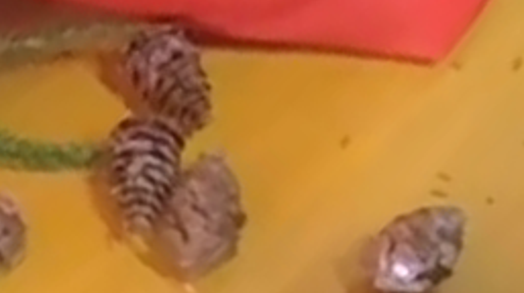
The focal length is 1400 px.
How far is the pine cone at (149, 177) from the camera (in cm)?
41.2
